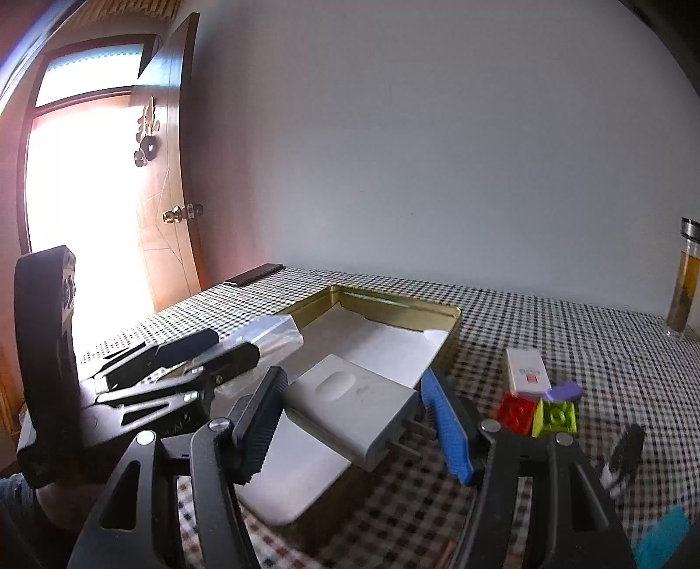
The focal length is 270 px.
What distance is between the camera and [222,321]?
40.9 cm

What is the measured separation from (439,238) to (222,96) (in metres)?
0.852

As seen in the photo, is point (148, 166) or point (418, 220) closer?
point (418, 220)

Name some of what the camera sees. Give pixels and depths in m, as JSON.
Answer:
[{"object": "door", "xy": [166, 184], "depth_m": 0.754}]

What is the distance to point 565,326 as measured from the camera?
0.297m

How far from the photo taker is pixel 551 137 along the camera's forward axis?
0.293 metres

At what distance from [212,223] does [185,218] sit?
127 millimetres

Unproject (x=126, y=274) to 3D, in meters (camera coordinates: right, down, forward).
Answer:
(-1.195, -0.139, 1.039)

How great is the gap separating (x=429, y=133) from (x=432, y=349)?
1.270ft

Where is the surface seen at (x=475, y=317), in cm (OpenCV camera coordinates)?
(17.6, 2.5, 35.6)

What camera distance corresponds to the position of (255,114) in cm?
59.7

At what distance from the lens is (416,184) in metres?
0.465

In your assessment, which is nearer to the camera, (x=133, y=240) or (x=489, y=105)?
(x=489, y=105)

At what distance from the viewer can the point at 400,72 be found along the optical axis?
1.240 ft

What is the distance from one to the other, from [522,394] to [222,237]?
96.6 cm

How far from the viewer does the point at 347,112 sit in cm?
47.2

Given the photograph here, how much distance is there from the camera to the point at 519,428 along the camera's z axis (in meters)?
0.151

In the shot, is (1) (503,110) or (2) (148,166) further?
(2) (148,166)
